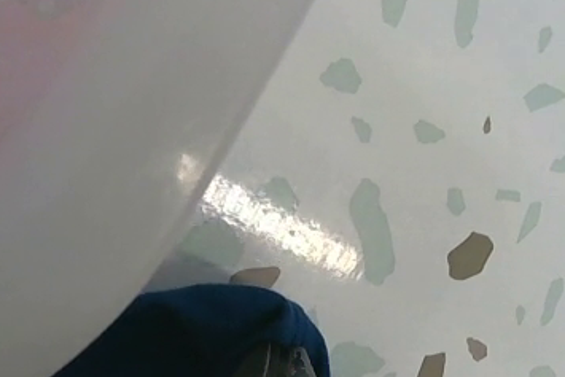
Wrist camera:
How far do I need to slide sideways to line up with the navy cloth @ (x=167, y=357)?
Left by 3 cm

